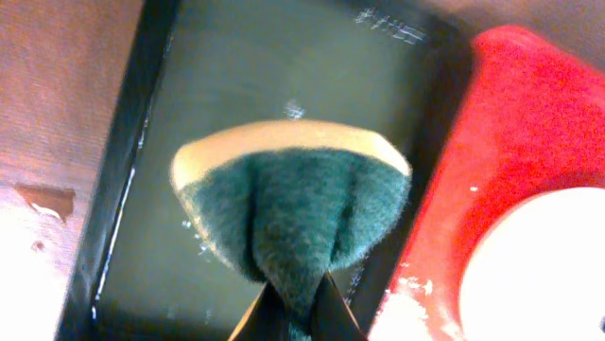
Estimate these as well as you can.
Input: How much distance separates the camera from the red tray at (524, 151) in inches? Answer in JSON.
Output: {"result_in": 10.1}
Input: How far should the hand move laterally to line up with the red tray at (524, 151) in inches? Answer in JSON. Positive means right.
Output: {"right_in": 7.3}
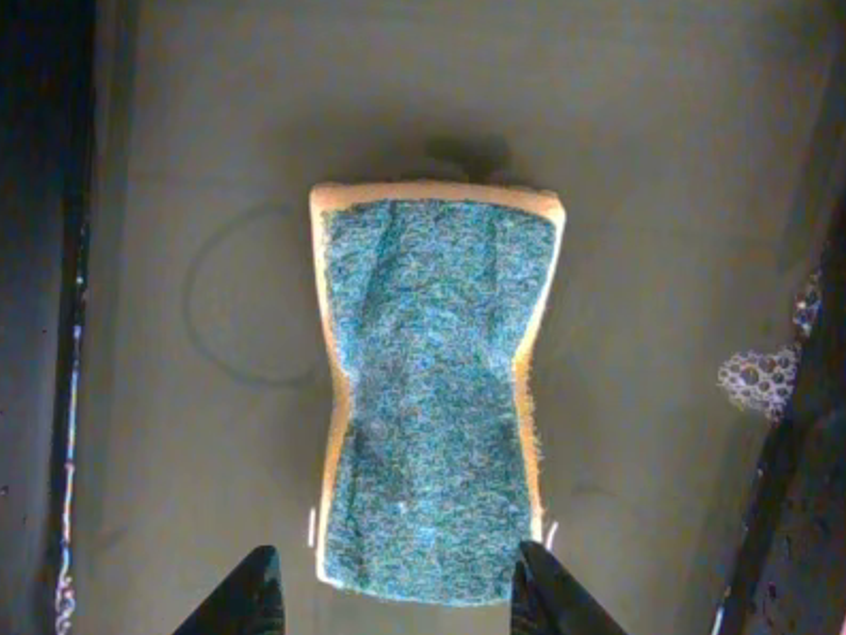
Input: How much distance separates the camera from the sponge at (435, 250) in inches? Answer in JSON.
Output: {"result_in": 5.6}
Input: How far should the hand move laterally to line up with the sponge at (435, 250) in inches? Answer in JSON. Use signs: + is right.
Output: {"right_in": 0.3}
